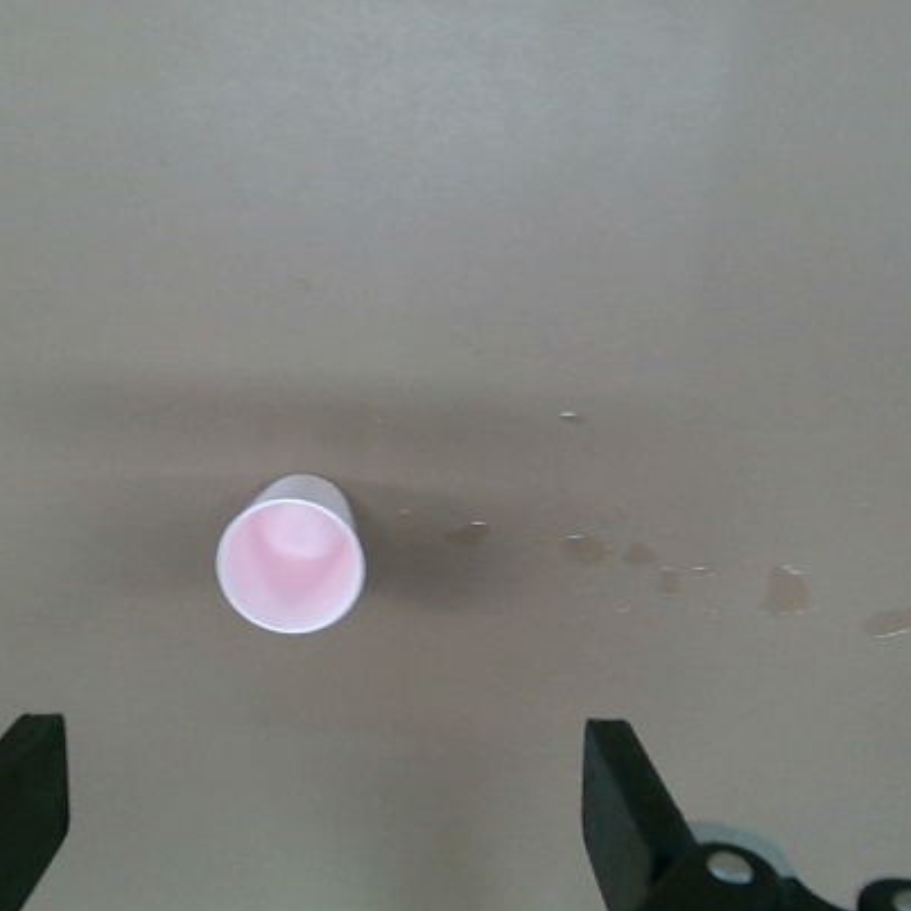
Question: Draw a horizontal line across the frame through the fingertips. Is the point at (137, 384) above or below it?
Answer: above

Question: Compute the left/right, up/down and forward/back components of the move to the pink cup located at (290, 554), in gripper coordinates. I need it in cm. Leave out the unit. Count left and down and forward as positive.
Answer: +4.9, +6.2, +37.6

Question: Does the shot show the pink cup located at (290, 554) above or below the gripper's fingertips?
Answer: above

